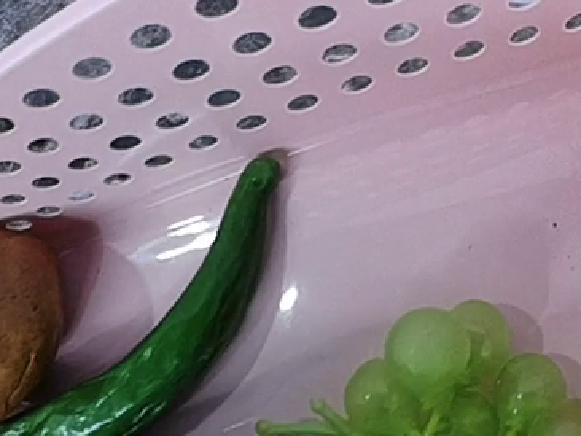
<question>Determine whether point column 301, row 110 is positioned at a distance of less than 0.067 metres from the camera. Return JSON.</question>
<answer>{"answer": false}</answer>
<question>How far back from the lens is point column 577, row 354, in m? Return JSON.</question>
<answer>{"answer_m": 0.12}</answer>
<question>between point column 177, row 271 and point column 468, row 142 which is further from camera
Return JSON.</question>
<answer>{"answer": "point column 177, row 271"}</answer>
<question>How far back from the lens is point column 478, row 169, in m? Return JSON.</question>
<answer>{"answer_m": 0.14}</answer>
